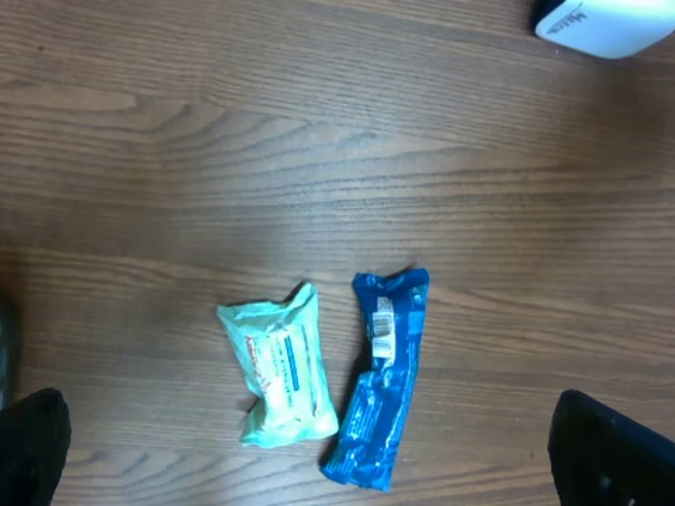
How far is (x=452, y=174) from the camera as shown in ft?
1.284

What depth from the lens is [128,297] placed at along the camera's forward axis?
1.141 ft

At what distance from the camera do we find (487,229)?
404 millimetres

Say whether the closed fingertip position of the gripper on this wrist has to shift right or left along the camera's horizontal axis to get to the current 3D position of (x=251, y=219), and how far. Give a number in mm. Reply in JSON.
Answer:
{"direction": "left", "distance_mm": 61}

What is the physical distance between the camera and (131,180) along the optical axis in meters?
0.337

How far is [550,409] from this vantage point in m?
0.441

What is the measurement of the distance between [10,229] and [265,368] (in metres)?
0.218

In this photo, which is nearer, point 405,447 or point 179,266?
point 179,266

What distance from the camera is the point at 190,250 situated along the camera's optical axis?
13.90 inches

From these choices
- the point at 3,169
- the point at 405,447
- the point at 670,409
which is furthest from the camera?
the point at 670,409

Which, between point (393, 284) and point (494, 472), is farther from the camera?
point (494, 472)

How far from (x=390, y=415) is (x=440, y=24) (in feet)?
1.042

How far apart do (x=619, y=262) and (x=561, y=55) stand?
192 millimetres

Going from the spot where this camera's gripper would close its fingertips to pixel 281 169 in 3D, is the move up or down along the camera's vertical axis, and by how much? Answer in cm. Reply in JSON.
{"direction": "up", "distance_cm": 10.0}

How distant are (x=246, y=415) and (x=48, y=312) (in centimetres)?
17.8

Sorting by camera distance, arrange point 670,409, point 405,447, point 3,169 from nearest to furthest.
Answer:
point 3,169 → point 405,447 → point 670,409

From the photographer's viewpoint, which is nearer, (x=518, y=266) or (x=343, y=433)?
(x=343, y=433)

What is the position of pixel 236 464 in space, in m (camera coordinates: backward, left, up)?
(-0.383, 0.086, -0.181)

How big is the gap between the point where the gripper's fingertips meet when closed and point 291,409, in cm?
27.1

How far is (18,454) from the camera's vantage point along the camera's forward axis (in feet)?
0.256

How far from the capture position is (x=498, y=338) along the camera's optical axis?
420 millimetres

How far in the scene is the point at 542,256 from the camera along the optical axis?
41.9 centimetres

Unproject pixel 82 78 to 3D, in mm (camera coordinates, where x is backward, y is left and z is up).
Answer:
(-321, 188, 129)

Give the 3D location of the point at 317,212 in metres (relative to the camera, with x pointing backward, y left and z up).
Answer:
(-0.371, 0.017, 0.032)

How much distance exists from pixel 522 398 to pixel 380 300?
0.178 metres

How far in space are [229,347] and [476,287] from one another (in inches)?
8.57

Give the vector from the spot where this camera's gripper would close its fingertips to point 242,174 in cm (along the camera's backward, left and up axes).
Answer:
(-26.0, 6.7, 9.5)
